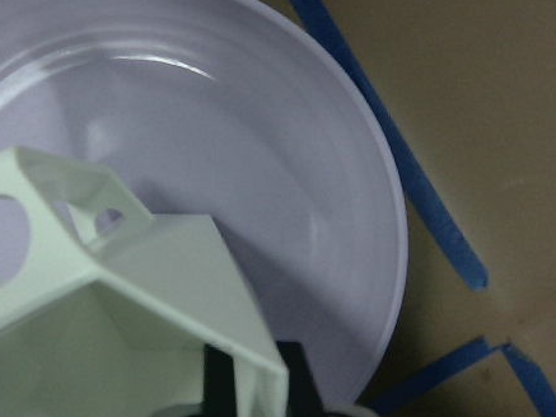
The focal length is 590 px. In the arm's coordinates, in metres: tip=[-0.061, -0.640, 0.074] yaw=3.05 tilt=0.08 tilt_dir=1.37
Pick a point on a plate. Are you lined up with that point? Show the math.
Plate: at (160, 75)
Where the gripper would land: (258, 372)
Gap right in the image ≈ -0.031 m
Gap up in the image ≈ 0.077 m
Image right, in the arm's axes = (cos(yaw), sin(yaw)) = (cos(3.05), sin(3.05)) = (-0.996, 0.091)
Image up, in the arm's axes = (-sin(yaw), cos(yaw)) = (-0.091, -0.996)
Move = gap right × image right + gap up × image up = -0.031 × (-0.996, 0.091) + 0.077 × (-0.091, -0.996) = (0.024, -0.080) m
Goal = tip + move = (-0.061, -0.640) + (0.024, -0.080) = (-0.037, -0.720) m
Distance to move = √(0.024² + (-0.080)²) = 0.084 m
Lined up (within 0.02 m)? 0.084 ≥ 0.02, so no
